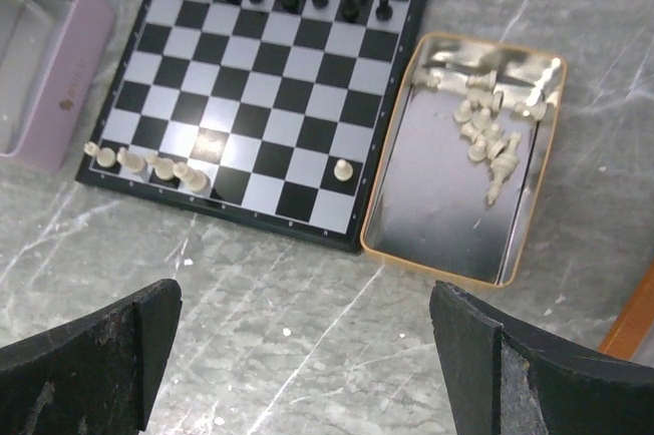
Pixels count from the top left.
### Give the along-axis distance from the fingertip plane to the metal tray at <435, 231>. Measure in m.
0.16 metres

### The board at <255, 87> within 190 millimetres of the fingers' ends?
no

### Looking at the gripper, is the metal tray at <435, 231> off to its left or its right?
right

